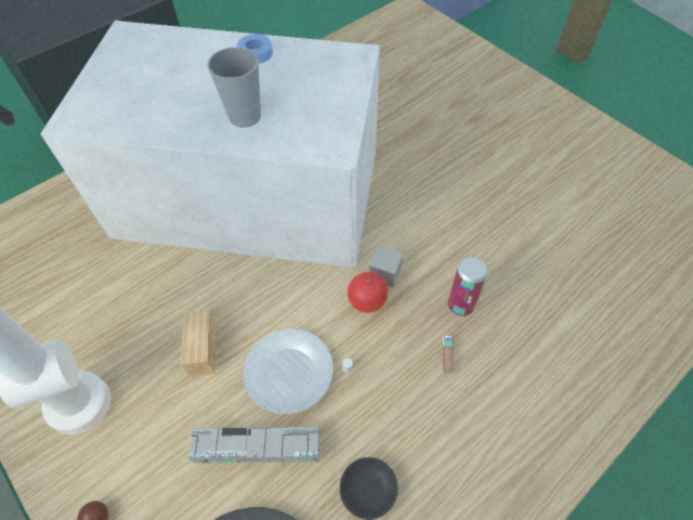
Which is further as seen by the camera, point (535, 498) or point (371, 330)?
point (371, 330)

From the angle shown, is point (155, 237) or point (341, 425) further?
point (155, 237)

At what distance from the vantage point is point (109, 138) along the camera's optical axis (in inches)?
35.18

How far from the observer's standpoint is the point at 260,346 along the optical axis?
98.4cm

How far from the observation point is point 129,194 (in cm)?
99.7

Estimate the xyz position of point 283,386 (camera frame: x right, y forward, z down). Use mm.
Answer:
(-111, 952, 222)

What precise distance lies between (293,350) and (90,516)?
1.299 ft

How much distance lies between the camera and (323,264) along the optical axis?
109.4 centimetres

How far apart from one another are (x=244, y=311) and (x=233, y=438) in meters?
0.25

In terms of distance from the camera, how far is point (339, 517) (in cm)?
83.9

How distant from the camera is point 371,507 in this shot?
0.84 m

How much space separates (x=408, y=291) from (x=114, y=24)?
773 mm

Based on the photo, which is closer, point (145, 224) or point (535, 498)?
point (535, 498)

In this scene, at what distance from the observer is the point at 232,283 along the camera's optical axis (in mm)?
1074

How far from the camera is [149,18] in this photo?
180.9cm

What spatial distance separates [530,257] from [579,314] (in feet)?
0.49

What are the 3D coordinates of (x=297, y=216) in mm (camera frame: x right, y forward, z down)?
(-88, 973, -78)
